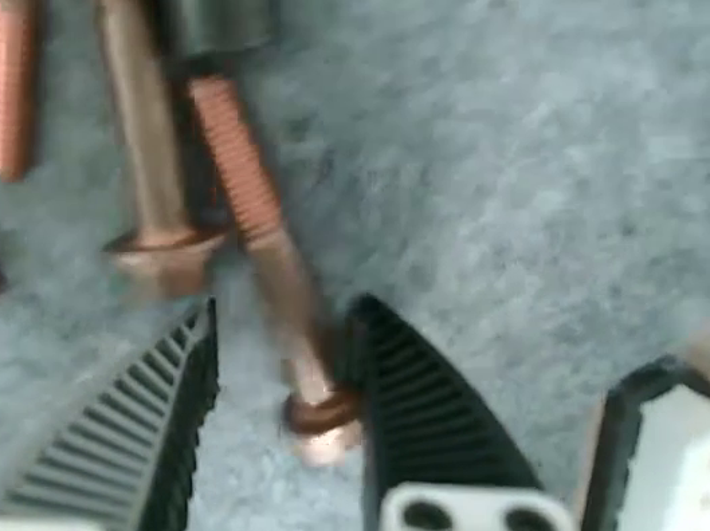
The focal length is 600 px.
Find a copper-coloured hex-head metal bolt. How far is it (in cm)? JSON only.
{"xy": [321, 412], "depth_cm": 11.5}
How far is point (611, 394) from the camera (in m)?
0.132
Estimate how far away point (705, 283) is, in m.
0.125
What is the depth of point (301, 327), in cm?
11.2
